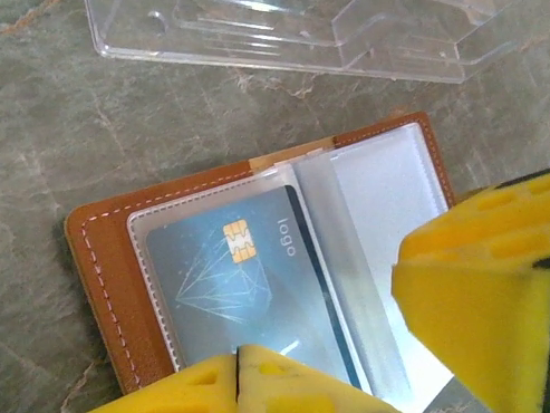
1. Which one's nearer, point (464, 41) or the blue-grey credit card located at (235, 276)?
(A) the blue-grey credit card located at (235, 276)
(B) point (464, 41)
A
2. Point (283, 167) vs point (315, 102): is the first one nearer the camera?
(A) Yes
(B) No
A
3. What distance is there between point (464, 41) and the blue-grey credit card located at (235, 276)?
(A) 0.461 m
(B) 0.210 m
B
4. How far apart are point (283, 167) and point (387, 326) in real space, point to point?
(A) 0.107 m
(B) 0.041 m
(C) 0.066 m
C
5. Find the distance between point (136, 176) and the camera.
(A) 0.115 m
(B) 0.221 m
A
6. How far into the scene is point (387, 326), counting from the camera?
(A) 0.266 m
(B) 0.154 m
B
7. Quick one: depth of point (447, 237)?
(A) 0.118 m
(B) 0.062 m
A
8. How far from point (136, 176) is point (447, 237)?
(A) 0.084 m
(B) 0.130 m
A
